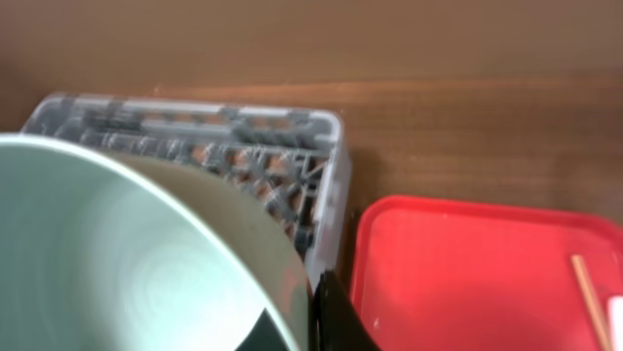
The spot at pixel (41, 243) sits one hundred five millimetres from the camera.
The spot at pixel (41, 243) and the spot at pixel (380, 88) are four hundred ninety millimetres apart.
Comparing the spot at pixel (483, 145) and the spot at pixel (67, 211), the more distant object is the spot at pixel (483, 145).
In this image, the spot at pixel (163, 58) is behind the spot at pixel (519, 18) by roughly one hundred sixty-seven millimetres.
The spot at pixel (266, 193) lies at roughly four hundred fifty-two millimetres from the camera.
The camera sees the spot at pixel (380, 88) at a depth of five hundred nineteen millimetres.
